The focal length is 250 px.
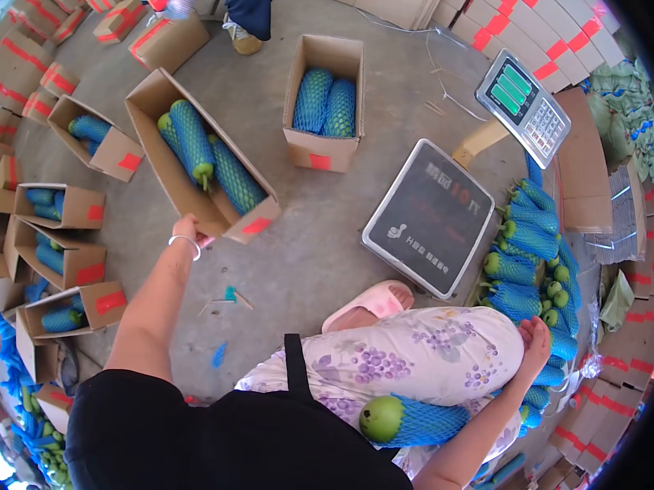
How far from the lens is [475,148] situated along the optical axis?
0.59m

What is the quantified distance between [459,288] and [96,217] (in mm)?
1226

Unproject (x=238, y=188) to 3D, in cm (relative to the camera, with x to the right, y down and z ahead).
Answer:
(-21.0, -13.5, 56.8)

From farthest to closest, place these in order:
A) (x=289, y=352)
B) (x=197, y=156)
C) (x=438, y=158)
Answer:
(x=438, y=158)
(x=197, y=156)
(x=289, y=352)

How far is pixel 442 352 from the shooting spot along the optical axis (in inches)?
12.22

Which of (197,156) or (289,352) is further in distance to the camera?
(197,156)

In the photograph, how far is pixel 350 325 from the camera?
24.09 inches

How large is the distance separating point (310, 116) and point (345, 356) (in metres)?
0.46

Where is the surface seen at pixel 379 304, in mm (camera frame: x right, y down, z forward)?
(135, 149, 612)

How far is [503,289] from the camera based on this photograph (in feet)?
1.91

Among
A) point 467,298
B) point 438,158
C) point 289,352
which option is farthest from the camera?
point 467,298

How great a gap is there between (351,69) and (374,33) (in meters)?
0.40

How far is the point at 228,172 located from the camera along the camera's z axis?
1.851 feet

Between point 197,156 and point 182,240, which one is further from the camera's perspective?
point 197,156

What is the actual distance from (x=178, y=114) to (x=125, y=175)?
0.29 meters

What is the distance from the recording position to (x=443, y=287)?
1.958ft

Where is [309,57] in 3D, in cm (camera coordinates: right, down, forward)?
(-2.8, -45.2, 48.2)

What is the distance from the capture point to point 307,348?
0.42 m

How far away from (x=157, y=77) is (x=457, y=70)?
102.9cm

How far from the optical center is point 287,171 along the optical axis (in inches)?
25.78

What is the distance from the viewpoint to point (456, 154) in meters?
0.64

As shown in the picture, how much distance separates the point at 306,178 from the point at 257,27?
0.53 m
